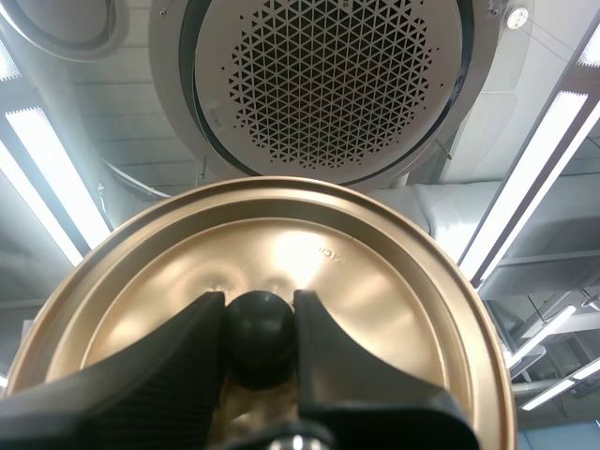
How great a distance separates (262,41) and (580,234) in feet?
6.383

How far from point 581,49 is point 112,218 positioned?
185.4 centimetres

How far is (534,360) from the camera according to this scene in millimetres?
2731

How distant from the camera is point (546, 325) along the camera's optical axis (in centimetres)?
224.1

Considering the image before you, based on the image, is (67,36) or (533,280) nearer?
(67,36)

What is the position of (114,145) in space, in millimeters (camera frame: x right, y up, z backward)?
(-1040, 425, -1963)

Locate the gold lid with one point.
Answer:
[375,282]

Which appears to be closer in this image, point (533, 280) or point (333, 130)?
point (333, 130)

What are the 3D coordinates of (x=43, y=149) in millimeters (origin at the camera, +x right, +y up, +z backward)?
(-878, 249, -1204)

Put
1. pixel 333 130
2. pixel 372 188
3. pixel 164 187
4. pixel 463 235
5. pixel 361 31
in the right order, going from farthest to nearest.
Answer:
1. pixel 164 187
2. pixel 463 235
3. pixel 372 188
4. pixel 333 130
5. pixel 361 31

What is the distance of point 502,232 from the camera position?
1.680 meters

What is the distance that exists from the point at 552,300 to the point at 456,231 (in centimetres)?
109.8

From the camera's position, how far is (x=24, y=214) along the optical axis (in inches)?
61.76

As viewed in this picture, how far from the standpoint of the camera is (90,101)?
1.812 m

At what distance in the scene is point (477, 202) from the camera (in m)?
1.847

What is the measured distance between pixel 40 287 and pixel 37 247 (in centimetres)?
32.1

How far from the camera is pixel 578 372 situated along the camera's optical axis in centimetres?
246.3

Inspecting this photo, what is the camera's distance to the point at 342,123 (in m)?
1.090
